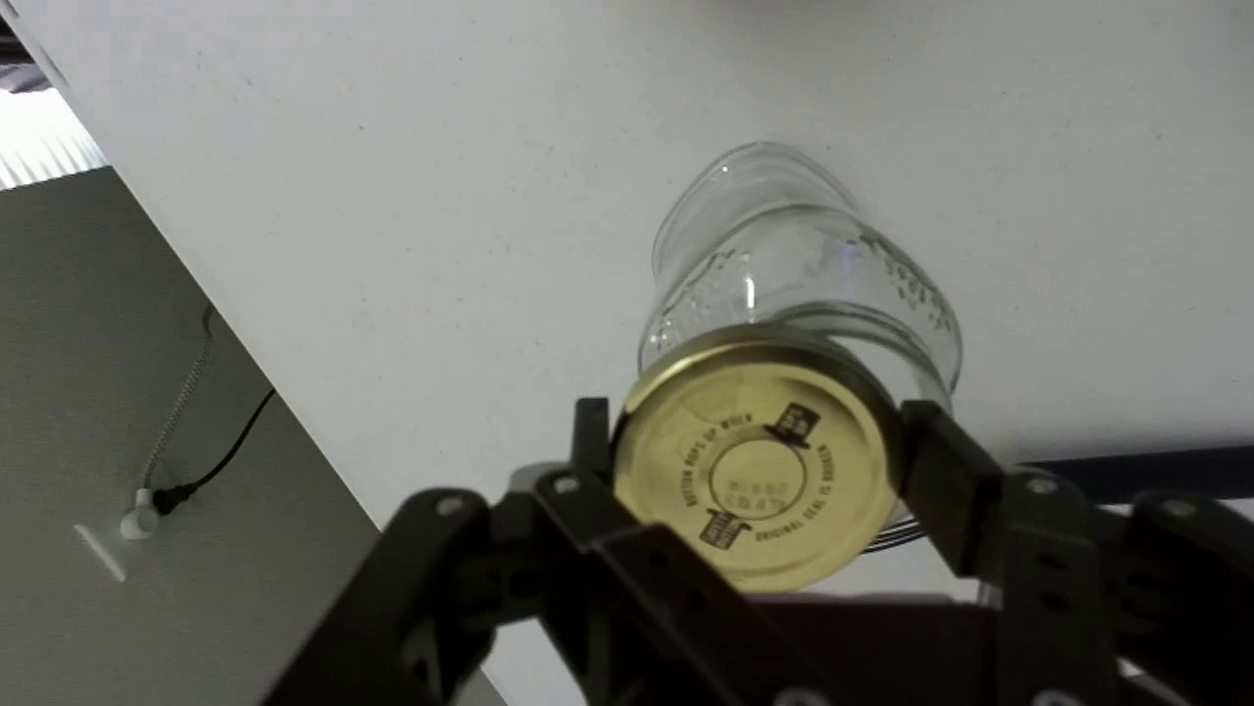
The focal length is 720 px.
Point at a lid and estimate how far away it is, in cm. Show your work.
Pixel: (759, 423)
Edges: (648, 369), (880, 529)
Apparent span = √((880 − 648)² + (529 − 369)²) = 282 px
Physical span ≈ 6.5 cm
Distance = focal length × physical span / apparent span = 720 × 6.5 / 282 = 16.6 cm
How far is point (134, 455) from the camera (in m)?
0.710
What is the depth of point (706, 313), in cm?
18.9
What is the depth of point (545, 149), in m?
0.312
